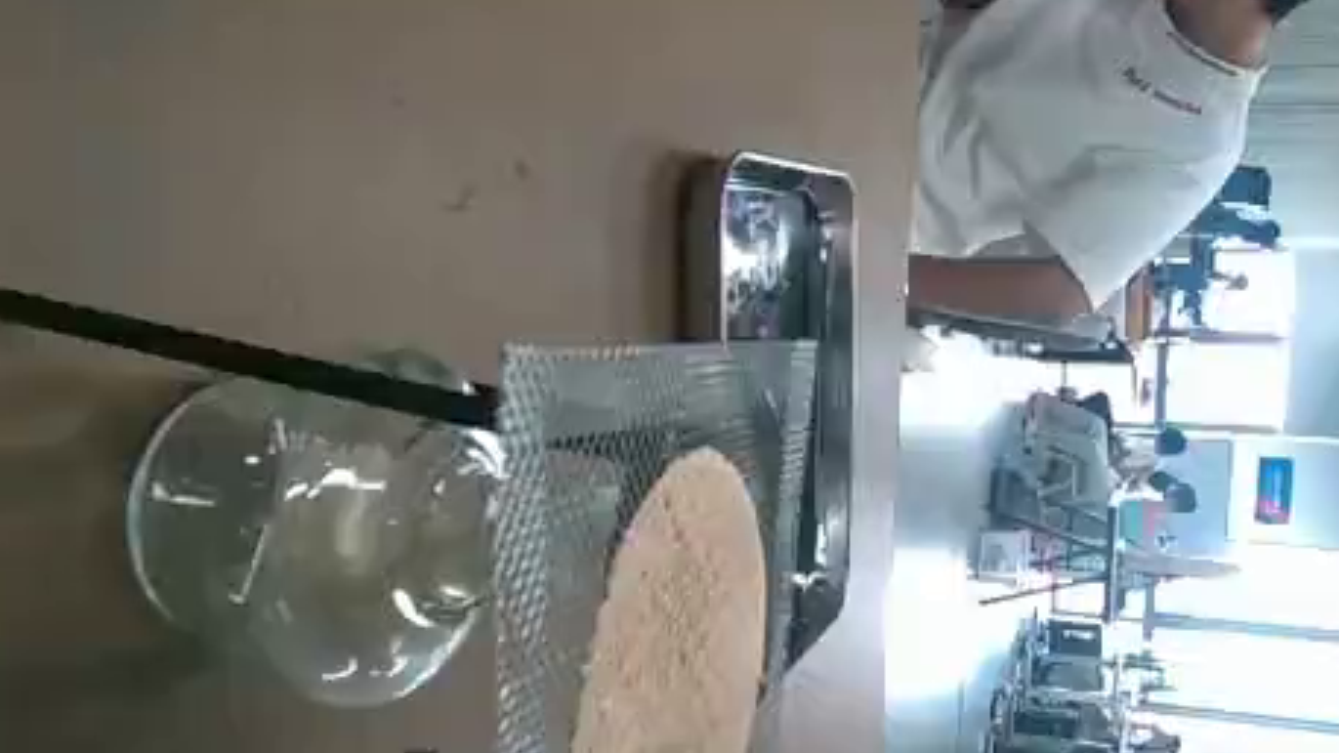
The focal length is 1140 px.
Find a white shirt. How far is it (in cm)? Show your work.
Position in the image: (1076, 127)
Edge pixels: (995, 1), (1146, 262)
Size in pixels = sqrt((1146 - 995)^2 + (262 - 1)^2) = 302 px
Physical size ≈ 41.7 cm
Distance = focal length * physical size / size in pixels = 1140 * 41.7 / 302 = 157.4 cm
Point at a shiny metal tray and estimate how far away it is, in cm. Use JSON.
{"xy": [763, 218], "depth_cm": 58.2}
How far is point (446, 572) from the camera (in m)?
0.234
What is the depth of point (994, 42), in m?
1.516
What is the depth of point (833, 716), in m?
0.768
